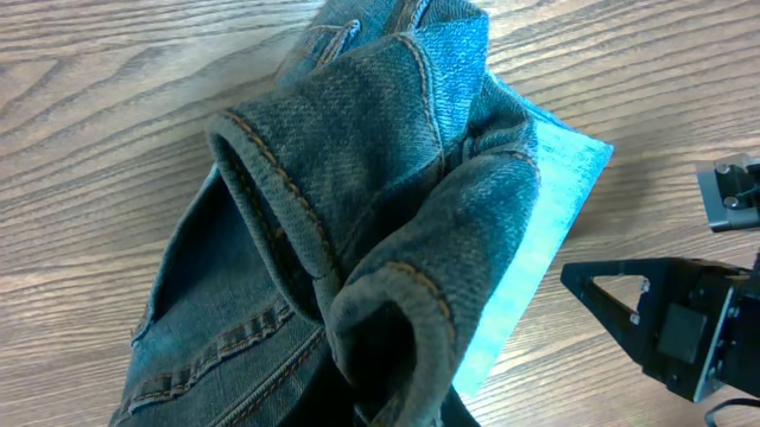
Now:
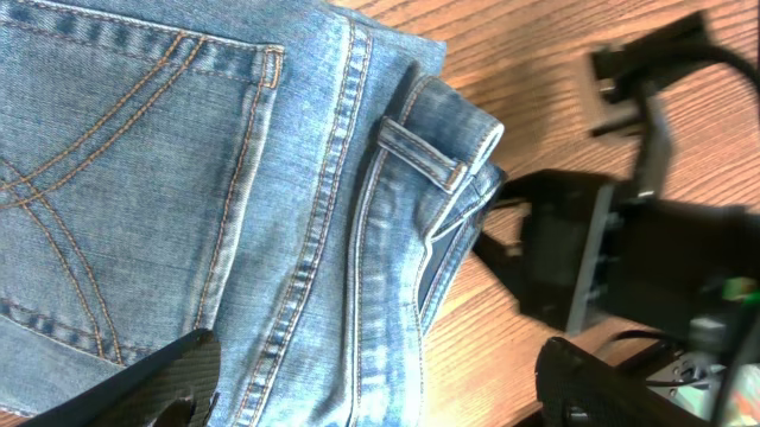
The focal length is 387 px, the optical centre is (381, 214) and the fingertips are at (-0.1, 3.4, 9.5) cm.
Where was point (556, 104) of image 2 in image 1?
[683, 192]
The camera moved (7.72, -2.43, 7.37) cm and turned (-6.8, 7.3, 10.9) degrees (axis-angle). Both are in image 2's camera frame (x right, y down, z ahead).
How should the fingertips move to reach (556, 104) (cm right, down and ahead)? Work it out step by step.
Match in image 1: (683, 192)
Lens distortion: too large to triangulate
Depth ≈ 26.4 cm
Right of the camera = (x − centre x) × depth ÷ focal length = (556 − 381) × 26.4 ÷ 387 = 11.9 cm
Down from the camera = (y − centre y) × depth ÷ focal length = (104 − 214) × 26.4 ÷ 387 = -7.5 cm
Offset = (right, down, depth) − fingertips = (11.9, -7.5, 26.4) − (-0.1, 3.4, 9.5) = (12.0, -10.9, 16.9) cm
Would the fingertips close on that exact spot? no
